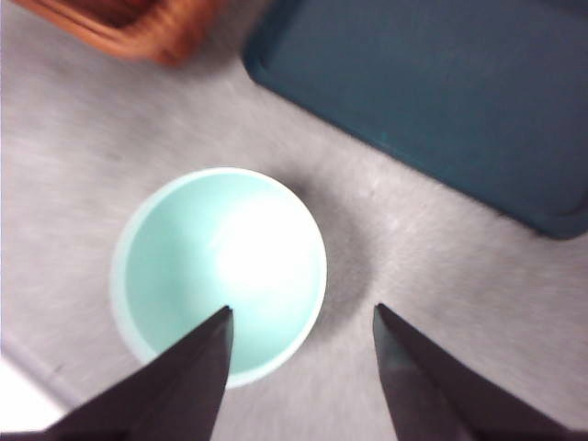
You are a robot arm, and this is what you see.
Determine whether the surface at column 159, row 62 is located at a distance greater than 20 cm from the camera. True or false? True.
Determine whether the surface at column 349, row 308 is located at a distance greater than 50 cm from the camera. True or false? False.
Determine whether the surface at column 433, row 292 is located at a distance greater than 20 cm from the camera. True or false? True.
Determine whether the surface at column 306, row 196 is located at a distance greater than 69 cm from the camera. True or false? False.
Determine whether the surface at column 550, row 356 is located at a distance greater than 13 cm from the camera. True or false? True.
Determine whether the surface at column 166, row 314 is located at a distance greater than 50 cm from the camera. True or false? False.
